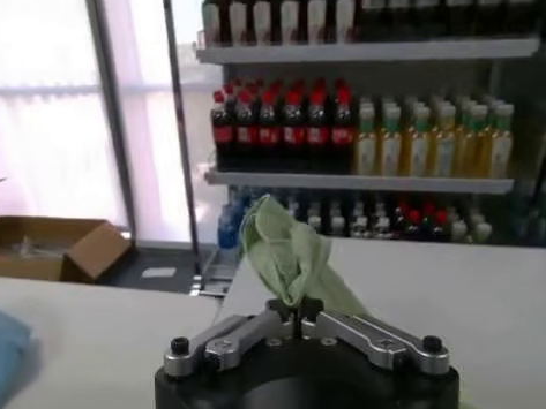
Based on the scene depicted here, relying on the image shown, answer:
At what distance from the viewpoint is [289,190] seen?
1359 mm

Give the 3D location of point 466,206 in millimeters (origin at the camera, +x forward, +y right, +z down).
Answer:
(1257, 640, 8)

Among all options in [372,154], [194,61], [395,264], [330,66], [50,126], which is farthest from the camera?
[50,126]

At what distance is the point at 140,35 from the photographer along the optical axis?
5.521 ft

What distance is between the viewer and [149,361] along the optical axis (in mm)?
389

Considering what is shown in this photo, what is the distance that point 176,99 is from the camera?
3.374ft

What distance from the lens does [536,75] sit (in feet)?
3.155

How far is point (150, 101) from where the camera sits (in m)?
1.786

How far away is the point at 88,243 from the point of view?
5.949ft

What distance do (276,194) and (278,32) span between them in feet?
1.732

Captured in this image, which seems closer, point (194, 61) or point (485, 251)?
point (485, 251)

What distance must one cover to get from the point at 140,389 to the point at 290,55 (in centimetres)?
91.2

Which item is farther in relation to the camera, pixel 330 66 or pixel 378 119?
pixel 330 66

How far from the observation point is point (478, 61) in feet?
4.005

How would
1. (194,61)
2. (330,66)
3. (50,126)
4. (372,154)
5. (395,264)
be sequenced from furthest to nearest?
(50,126) → (194,61) → (330,66) → (372,154) → (395,264)

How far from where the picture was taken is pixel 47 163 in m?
2.006

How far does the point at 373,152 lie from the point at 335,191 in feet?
0.952

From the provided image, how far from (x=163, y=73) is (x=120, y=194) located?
2.200ft

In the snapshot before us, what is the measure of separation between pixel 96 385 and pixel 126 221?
5.922 ft

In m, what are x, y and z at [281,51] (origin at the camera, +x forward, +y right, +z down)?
(1.040, 0.022, -0.415)

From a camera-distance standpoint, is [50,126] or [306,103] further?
[50,126]

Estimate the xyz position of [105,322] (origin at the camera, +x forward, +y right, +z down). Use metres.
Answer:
(0.446, -0.199, 0.140)

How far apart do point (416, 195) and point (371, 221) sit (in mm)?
179
